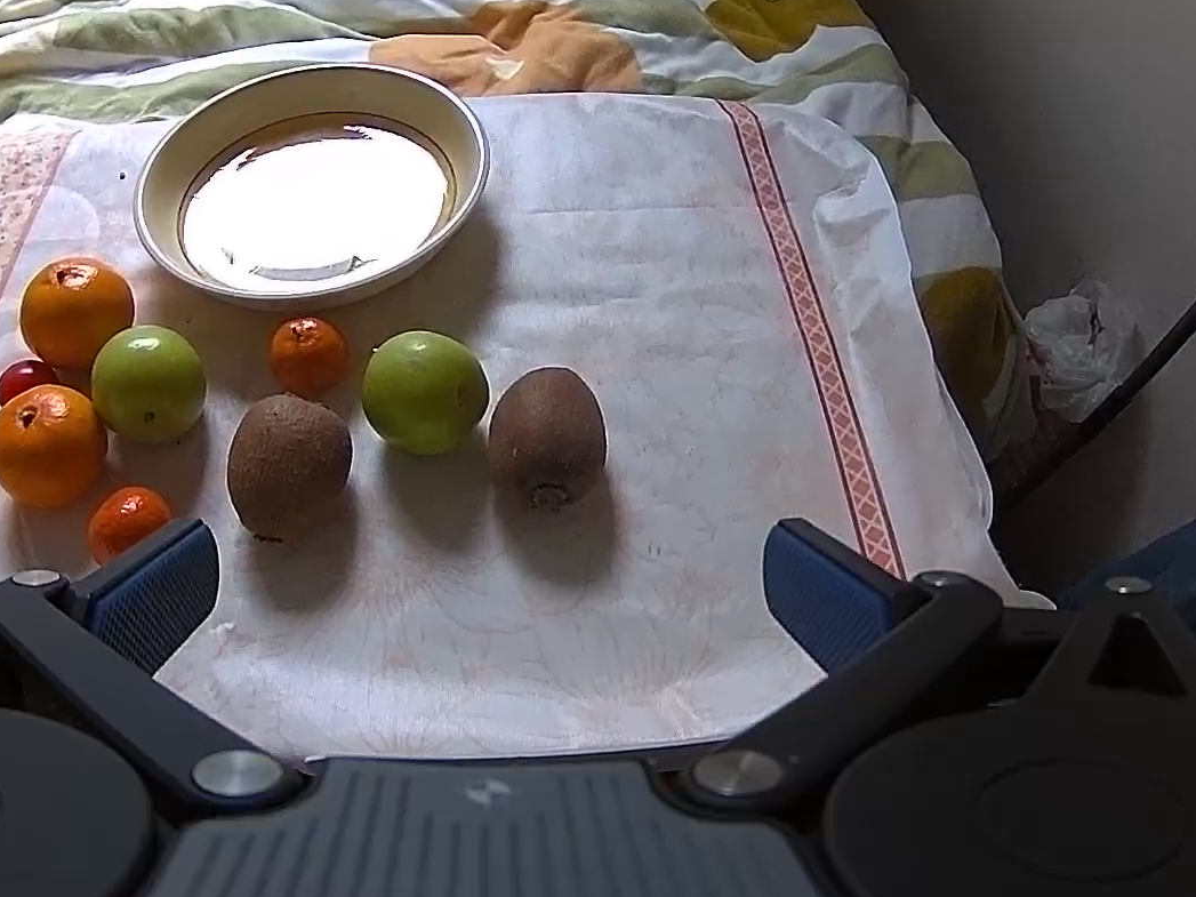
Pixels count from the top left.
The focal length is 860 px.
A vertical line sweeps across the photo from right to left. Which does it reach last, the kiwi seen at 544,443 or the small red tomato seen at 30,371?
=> The small red tomato.
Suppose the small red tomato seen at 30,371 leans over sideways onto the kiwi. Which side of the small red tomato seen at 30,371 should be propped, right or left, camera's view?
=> Right.
